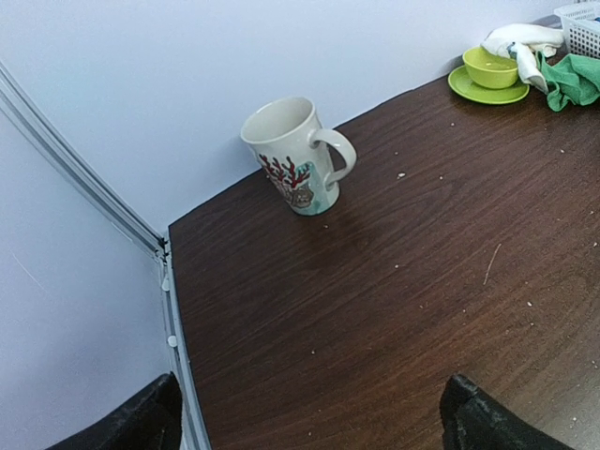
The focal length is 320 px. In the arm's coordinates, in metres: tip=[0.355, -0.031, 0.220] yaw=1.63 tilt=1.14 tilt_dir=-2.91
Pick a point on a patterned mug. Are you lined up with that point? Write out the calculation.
Patterned mug: at (286, 136)
Going straight down, the gripper lands at: (389, 428)
Offset right in the image ≈ -0.051 m
Offset up in the image ≈ 0.260 m
Image right, in the arm's axes = (cos(yaw), sin(yaw)) = (cos(1.63), sin(1.63)) = (-0.059, 0.998)
Image up, in the arm's axes = (-sin(yaw), cos(yaw)) = (-0.998, -0.059)
Move = offset right * image right + offset up * image up = -0.051 * (-0.059, 0.998) + 0.260 * (-0.998, -0.059) = (-0.256, -0.066) m
Goal = tip + move = (0.355, -0.031) + (-0.256, -0.066) = (0.099, -0.097) m
Distance to move = sqrt((-0.256)^2 + (-0.066)^2) = 0.264 m
Lined up (within 0.02 m)? 0.264 >= 0.02, so no
